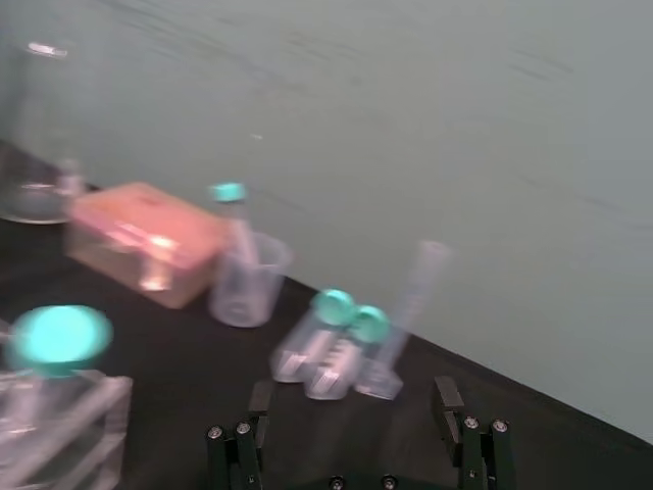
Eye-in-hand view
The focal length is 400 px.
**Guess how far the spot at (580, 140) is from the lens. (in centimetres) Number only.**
53.6

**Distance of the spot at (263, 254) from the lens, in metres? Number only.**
0.335

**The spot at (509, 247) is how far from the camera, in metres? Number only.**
0.611

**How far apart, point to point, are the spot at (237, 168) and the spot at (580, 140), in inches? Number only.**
21.1

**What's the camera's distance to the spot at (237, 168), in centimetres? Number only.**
71.9

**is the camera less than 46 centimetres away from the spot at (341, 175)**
nope

